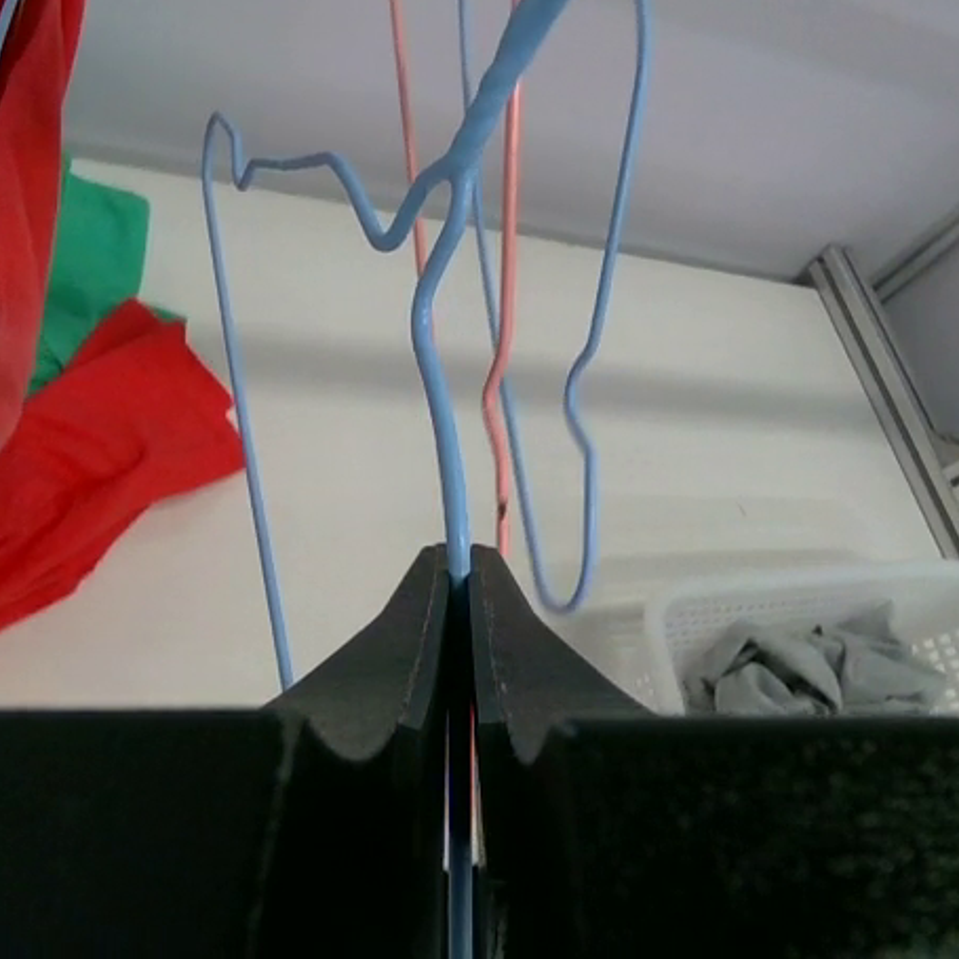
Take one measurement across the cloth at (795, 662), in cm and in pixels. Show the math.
Real size ≈ 17.4 cm
Opposite edges: (693, 665), (914, 659)
Apparent size = √((914 - 693)² + (665 - 659)²) = 221 px
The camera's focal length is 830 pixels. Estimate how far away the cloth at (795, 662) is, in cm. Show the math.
Distance from the camera = focal length · real size / apparent size = 830 · 17.4 / 221 = 65.3 cm
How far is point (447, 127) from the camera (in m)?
0.72
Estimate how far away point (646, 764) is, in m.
0.03
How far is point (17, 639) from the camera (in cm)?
46.9
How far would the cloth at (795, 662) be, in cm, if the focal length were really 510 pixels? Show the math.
Distance from the camera = focal length · real size / apparent size = 510 · 17.4 / 221 = 40.2 cm
